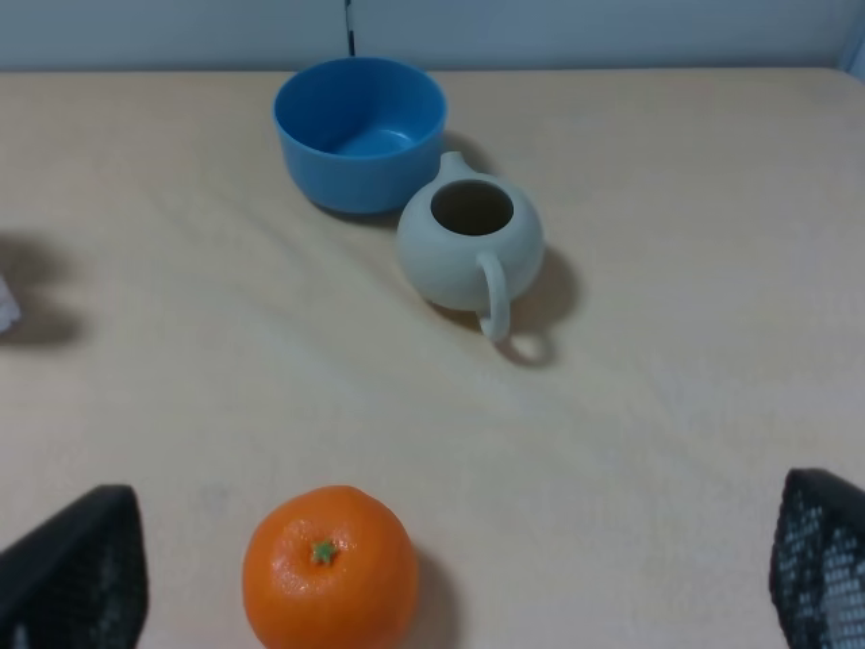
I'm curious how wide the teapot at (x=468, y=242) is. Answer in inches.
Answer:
3.4 inches.
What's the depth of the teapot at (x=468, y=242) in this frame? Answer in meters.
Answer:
0.457 meters.
